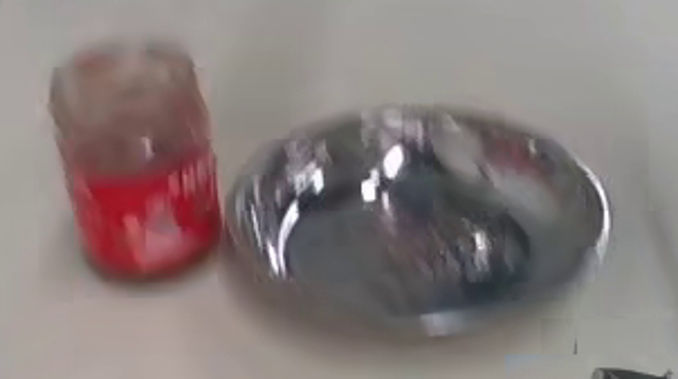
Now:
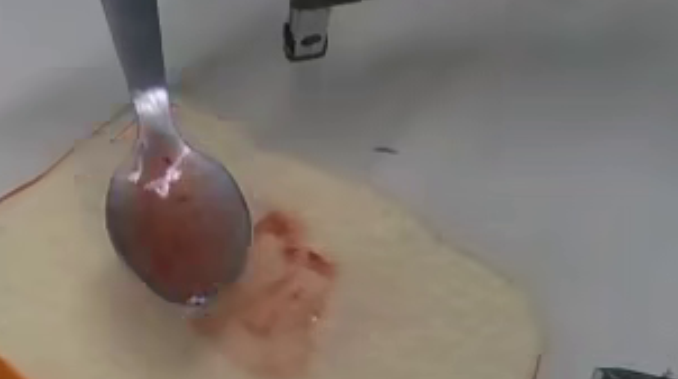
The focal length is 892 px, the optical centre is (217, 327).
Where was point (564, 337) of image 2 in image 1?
out of view
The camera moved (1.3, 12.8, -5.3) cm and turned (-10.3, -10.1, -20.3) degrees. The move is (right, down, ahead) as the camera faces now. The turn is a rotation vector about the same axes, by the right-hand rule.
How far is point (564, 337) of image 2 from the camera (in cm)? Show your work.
In image 1: out of view, so can't triangulate
Depth ≈ 23.0 cm
